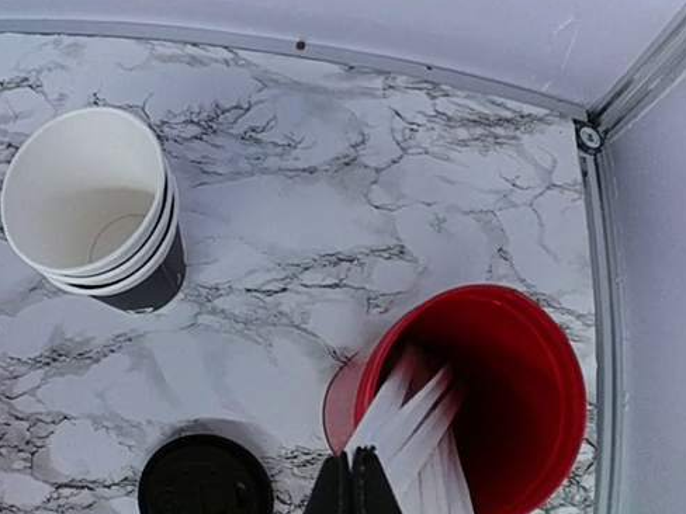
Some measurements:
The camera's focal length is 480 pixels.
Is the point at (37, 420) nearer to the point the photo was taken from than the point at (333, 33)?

Yes.

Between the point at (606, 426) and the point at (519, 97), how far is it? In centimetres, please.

33.1 centimeters.

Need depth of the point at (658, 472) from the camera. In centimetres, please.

33.4 centimeters.

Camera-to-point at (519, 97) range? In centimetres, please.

45.9 centimeters.

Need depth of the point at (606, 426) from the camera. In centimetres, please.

36.7 centimeters.

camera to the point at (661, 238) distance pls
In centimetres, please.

39.3 centimeters.

